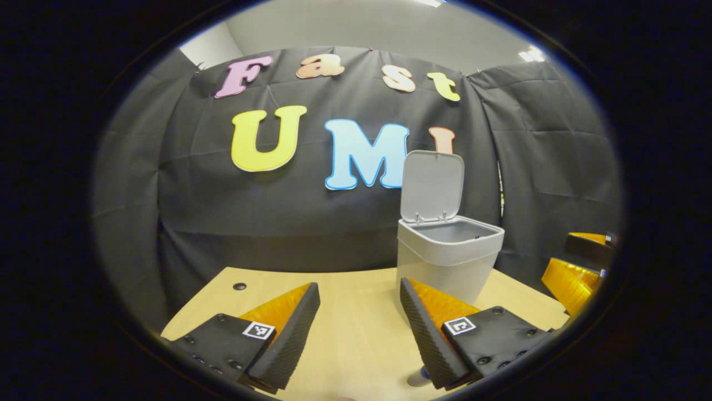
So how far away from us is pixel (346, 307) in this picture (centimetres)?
46.7 cm

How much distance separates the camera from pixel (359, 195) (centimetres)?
67.1 cm

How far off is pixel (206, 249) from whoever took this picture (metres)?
0.619 m

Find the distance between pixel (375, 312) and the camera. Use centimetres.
44.5 cm

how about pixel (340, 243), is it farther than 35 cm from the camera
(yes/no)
yes

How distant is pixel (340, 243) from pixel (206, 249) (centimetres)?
68.3 cm

